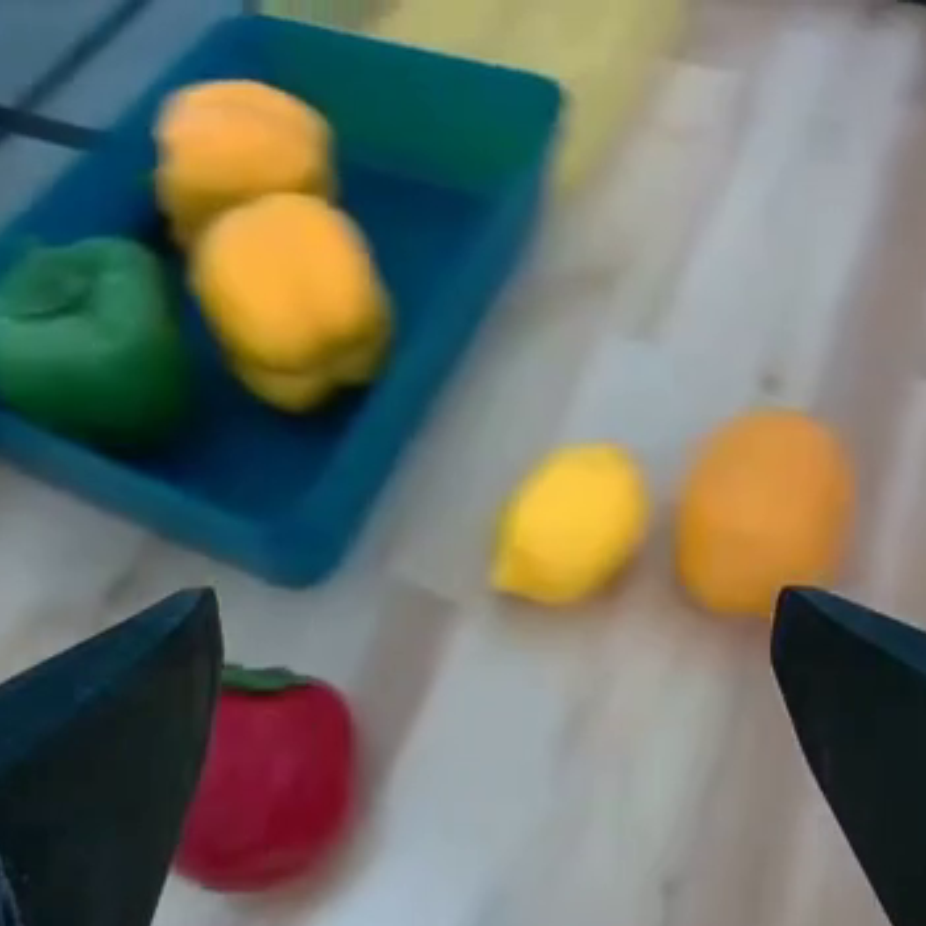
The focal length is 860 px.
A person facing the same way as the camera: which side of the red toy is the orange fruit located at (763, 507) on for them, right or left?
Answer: Right.
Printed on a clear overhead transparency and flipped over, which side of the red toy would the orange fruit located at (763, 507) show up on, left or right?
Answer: Left.
